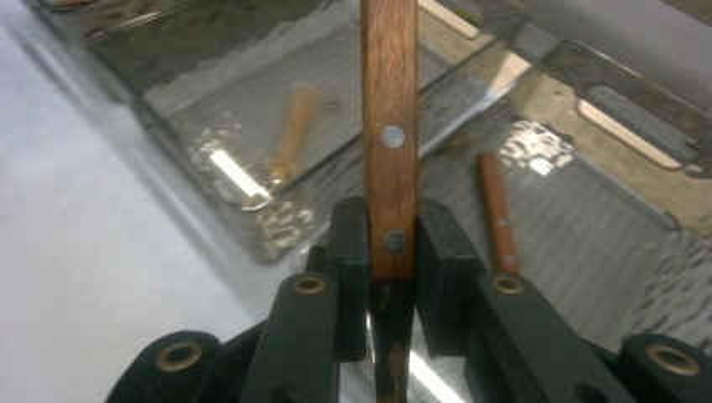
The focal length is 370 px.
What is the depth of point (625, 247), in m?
0.265
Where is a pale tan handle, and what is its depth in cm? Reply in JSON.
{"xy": [303, 103], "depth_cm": 28.0}
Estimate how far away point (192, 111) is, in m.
0.285
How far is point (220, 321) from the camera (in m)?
0.213
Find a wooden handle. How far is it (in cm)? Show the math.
Position in the image: (378, 71)
Opposite edges: (365, 141), (415, 141)
Apparent size = 415 − 365 = 50 px
Physical size ≈ 1.1 cm
Depth = focal length × physical size ÷ apparent size = 370 × 1.1 ÷ 50 = 8.1 cm
